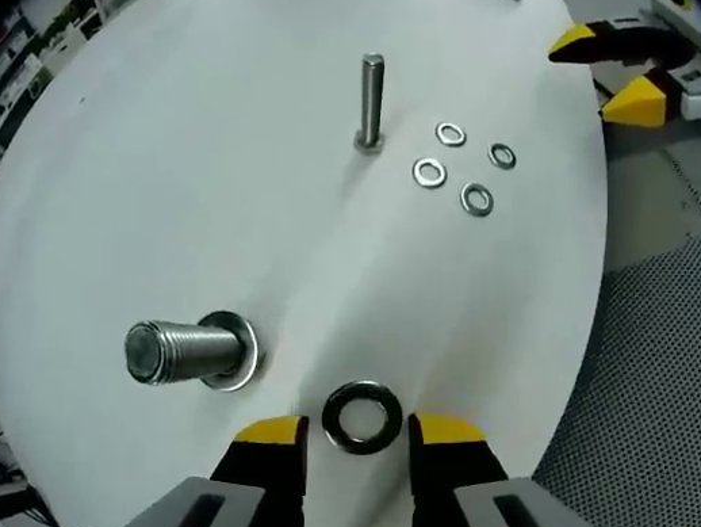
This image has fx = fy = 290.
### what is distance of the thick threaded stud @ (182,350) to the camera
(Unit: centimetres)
7.2 cm

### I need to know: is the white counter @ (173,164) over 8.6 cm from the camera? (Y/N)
Y

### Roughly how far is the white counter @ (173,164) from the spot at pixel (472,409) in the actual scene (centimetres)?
23.1 cm

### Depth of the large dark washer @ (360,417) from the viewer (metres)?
0.118 m

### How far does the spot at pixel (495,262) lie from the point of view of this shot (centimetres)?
13.5 cm

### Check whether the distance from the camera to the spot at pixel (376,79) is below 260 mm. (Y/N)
Y

